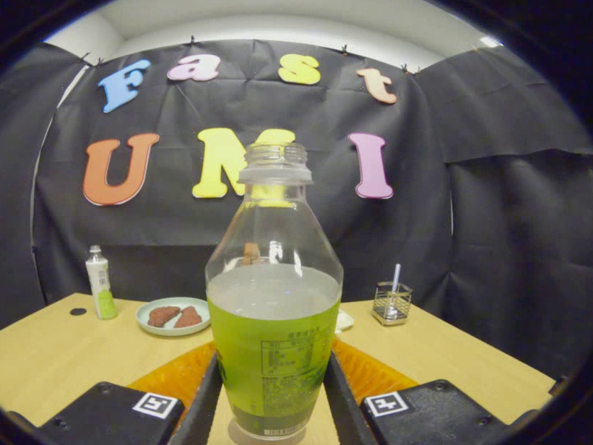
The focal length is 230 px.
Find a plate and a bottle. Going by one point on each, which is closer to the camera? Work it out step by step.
Plate: pixel (172, 301), depth ≈ 58.8 cm
Bottle: pixel (272, 272), depth ≈ 9.0 cm
Compare the depths: 9.0 < 58.8
Closer: bottle
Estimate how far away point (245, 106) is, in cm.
69.0
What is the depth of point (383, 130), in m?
0.712
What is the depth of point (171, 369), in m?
0.102
